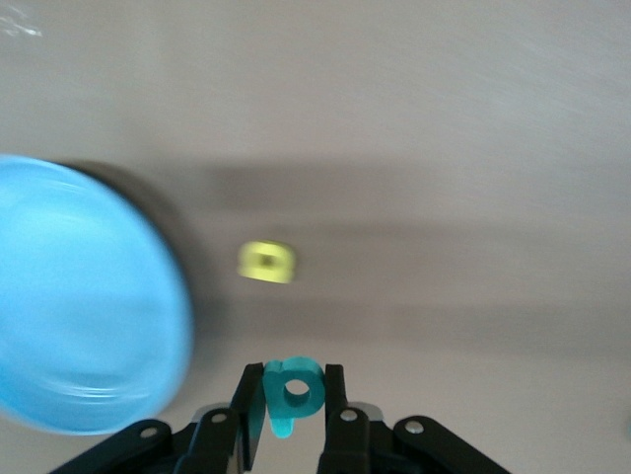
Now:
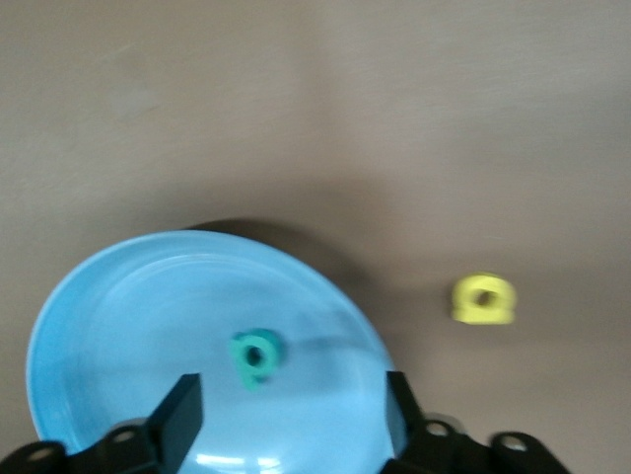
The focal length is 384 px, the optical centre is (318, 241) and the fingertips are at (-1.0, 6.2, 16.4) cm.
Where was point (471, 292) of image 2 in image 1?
[253, 255]
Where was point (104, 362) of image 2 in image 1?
out of view
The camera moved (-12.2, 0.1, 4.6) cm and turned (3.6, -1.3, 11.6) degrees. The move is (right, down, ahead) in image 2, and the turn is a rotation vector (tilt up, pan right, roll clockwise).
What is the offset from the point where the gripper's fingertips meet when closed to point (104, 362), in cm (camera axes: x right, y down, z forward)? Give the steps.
Match in image 1: out of view, so can't triangulate
Estimated depth ≈ 21.4 cm
Right of the camera ≈ -12.1 cm
Down from the camera ≈ 6.9 cm
Offset = (right, down, depth) - fingertips = (-12.1, 6.9, 21.4) - (-1.0, 6.2, 16.4) = (-11.1, 0.7, 5.0) cm
Would the fingertips close on that exact spot? no
